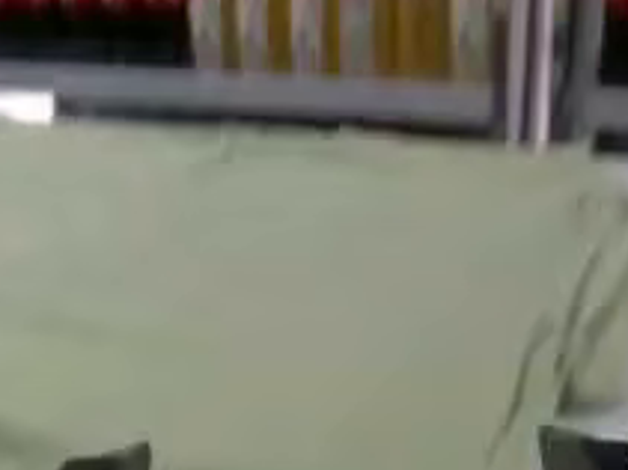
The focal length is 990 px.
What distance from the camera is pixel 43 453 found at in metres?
0.32

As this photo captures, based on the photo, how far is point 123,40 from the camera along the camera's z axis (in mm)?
902

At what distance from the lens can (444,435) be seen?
312mm

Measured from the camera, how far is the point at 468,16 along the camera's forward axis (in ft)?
2.42

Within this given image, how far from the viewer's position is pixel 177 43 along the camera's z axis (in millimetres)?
880

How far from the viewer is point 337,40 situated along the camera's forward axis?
79.6cm

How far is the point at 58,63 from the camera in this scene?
942 millimetres

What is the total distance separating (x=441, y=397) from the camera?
0.33 m
